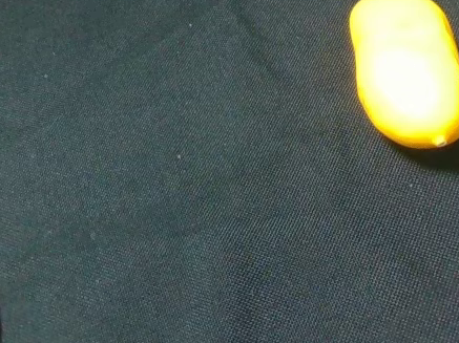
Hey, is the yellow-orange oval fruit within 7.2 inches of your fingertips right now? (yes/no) no
